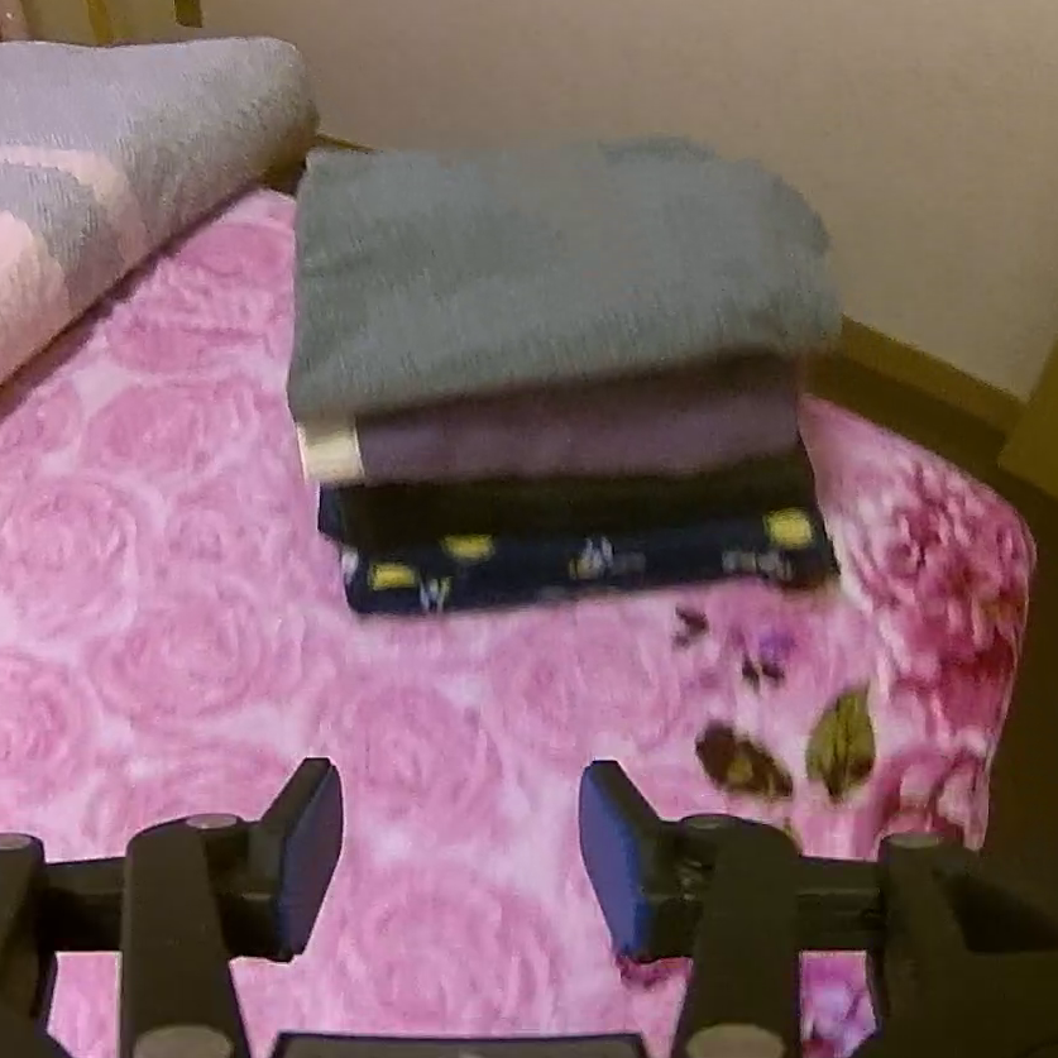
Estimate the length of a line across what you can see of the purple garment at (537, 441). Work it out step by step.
Real span ≈ 26.1 cm
Opposite edges: (361, 468), (797, 403)
Apparent span = √((797 - 361)² + (468 - 403)²) = 441 px
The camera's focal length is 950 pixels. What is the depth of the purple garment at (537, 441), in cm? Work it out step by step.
Distance from the camera = focal length × real span / apparent span = 950 × 26.1 / 441 = 56.2 cm
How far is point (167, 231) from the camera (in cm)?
84.9
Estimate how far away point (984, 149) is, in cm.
116.9
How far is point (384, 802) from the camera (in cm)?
51.7
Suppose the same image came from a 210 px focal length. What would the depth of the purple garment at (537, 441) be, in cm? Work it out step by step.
Distance from the camera = focal length × real span / apparent span = 210 × 26.1 / 441 = 12.4 cm
